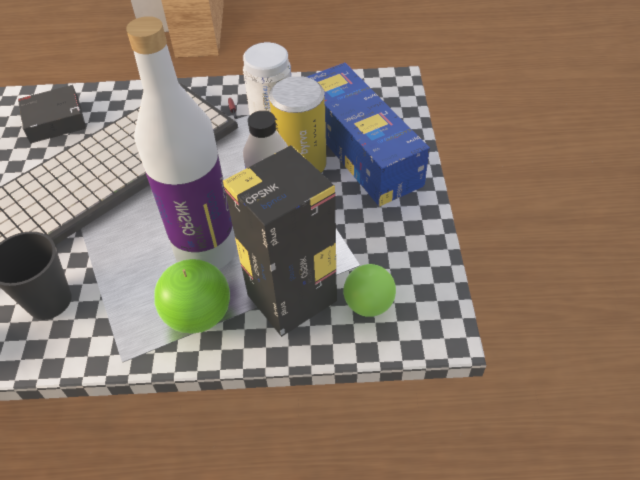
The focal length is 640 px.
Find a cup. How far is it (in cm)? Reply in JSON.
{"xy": [25, 264], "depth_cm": 70.6}
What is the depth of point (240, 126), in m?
0.902
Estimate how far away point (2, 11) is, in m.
2.673
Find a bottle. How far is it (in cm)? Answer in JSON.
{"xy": [179, 154], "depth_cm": 59.7}
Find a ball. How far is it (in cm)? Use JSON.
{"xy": [369, 290], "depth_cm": 66.0}
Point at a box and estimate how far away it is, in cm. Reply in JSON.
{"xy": [371, 137], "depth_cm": 78.1}
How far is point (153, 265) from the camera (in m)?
0.752
